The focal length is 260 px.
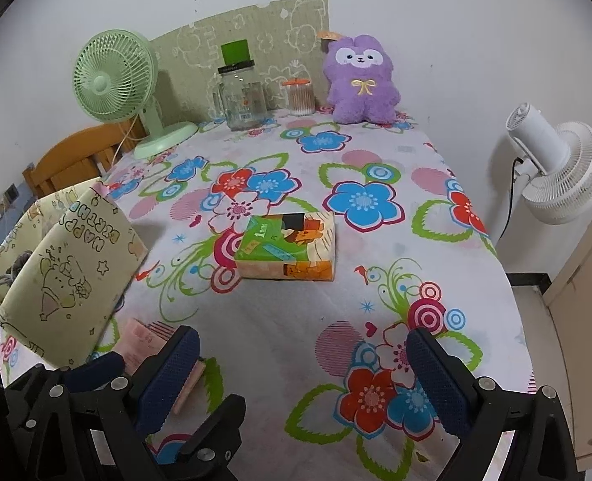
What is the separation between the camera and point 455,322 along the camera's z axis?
143 mm

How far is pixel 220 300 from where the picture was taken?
0.185 metres

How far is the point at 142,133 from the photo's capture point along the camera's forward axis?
626mm

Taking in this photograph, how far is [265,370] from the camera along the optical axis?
0.142 m

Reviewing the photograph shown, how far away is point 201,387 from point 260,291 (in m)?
0.082

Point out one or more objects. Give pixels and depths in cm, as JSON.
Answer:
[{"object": "green pack", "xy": [290, 246], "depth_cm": 18.1}]

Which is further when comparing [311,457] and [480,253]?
[480,253]

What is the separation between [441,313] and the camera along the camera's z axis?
0.495 feet

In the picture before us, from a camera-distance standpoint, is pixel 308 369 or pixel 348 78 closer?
pixel 308 369

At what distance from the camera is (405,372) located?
5.01 inches

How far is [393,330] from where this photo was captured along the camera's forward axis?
14.9cm

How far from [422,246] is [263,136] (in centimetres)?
33.8

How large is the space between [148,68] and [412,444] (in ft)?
1.982

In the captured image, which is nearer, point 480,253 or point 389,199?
point 480,253

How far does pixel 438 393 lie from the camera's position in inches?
2.77

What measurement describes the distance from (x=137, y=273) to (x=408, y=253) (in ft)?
0.823

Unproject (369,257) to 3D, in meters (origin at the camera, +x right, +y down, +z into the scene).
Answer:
(0.058, 0.013, 0.196)

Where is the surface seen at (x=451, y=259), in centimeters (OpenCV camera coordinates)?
(12.7, 1.4, 18.2)
